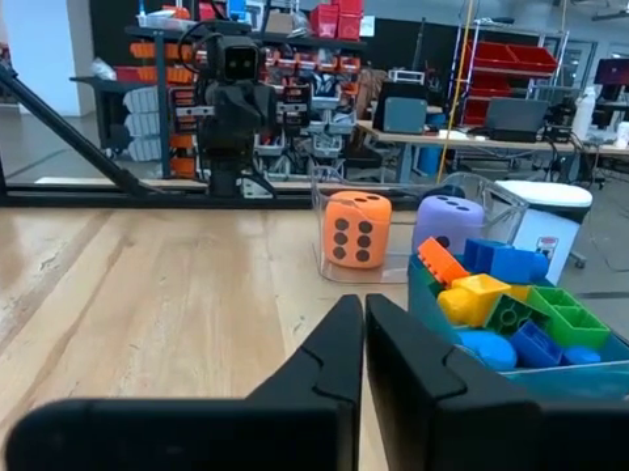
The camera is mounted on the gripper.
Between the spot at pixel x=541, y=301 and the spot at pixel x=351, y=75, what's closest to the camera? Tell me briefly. The spot at pixel x=541, y=301 is nearer.
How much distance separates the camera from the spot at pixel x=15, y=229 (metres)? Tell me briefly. Estimated at 0.592 m.
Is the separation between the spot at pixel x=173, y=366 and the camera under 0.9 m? Yes
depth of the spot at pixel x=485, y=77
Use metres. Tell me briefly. I'd say 4.503 m.
